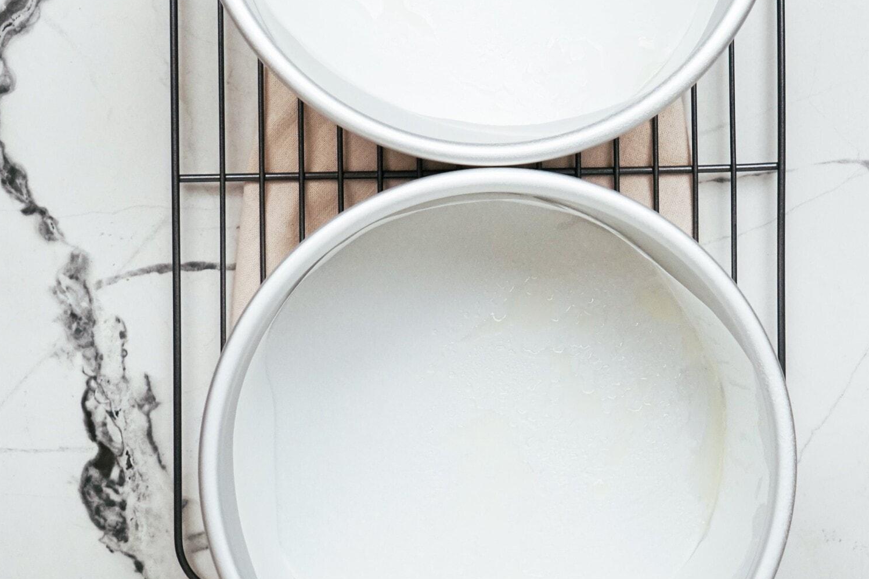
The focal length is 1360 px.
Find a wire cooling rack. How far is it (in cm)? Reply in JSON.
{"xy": [382, 172], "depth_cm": 49.0}
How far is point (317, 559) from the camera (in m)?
0.473
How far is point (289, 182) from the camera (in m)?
0.500
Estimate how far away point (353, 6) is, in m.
0.465
